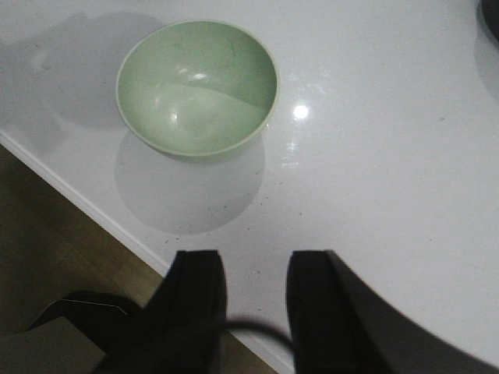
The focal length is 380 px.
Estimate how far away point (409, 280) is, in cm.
31.4
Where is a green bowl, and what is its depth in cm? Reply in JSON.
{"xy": [196, 85], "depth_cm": 36.9}
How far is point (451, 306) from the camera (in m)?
0.307
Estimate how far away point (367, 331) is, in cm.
7.5
